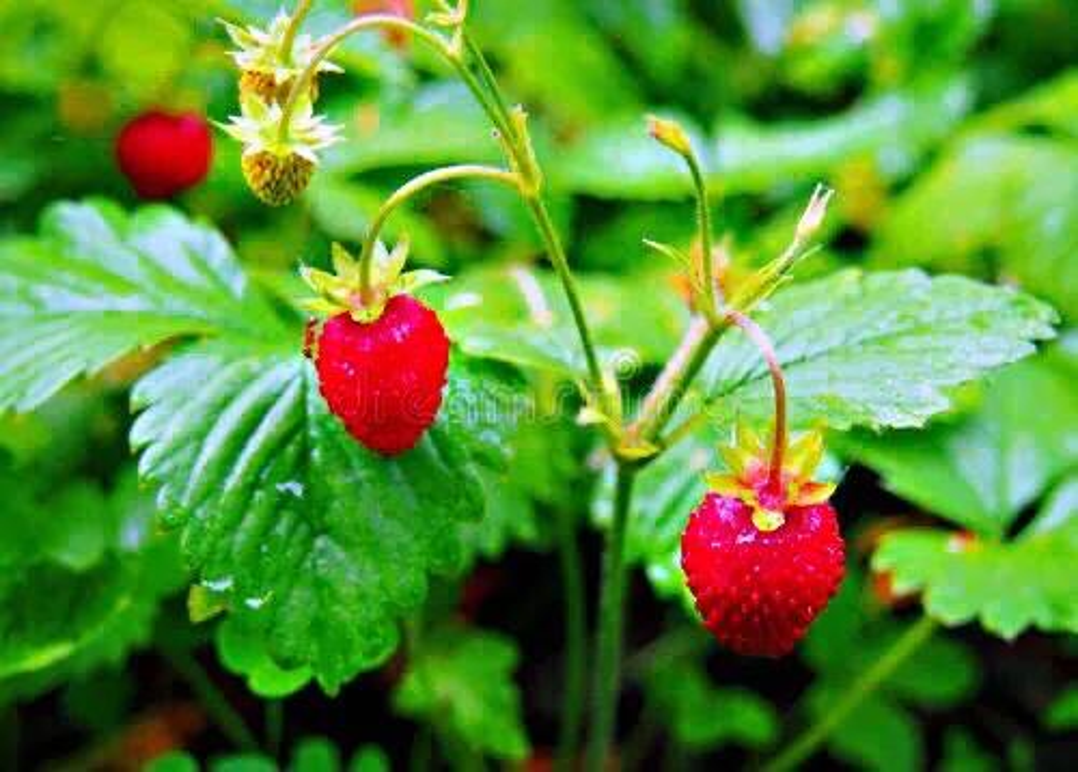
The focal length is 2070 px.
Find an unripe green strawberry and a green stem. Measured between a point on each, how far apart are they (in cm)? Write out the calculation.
Unripe green strawberry: pixel (277, 175), depth ≈ 17.0 cm
Green stem: pixel (531, 199), depth ≈ 17.5 cm
Difference in the image plane ≈ 2.1 cm
Depth difference = 17.5 - 17.0 = 0.5 cm
Total distance = sqrt(difference in the image plane^2 + depth difference^2) = sqrt(2.1^2 + 0.5^2) = 2.2 cm
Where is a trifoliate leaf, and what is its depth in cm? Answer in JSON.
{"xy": [313, 497], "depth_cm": 18.3}
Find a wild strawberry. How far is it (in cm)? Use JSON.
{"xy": [764, 535], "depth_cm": 17.0}
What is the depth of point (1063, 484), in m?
0.240
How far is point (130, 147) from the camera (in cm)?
27.4
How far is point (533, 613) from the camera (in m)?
0.294
